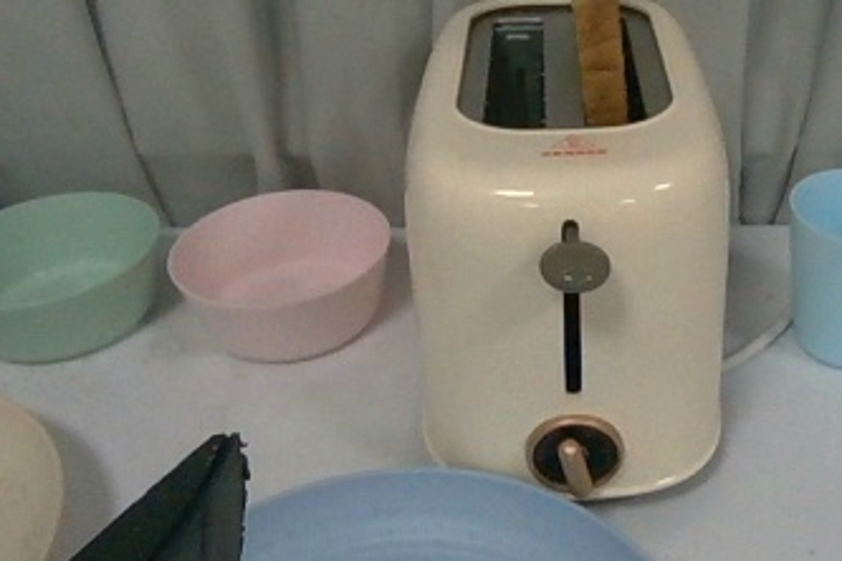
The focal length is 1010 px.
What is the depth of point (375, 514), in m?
0.41
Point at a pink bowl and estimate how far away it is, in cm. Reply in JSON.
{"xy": [276, 271], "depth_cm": 58.2}
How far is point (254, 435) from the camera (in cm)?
47.6
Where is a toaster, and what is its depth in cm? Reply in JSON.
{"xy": [570, 241], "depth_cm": 35.0}
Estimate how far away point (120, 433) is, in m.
0.48
